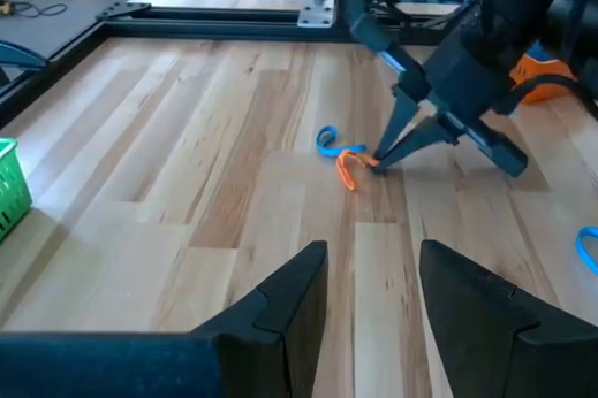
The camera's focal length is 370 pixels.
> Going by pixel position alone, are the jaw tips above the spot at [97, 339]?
yes
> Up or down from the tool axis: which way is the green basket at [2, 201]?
down
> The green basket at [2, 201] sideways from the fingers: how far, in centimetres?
left 26.2
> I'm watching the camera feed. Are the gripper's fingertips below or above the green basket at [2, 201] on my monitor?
below
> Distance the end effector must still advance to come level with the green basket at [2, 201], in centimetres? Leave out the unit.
15.6
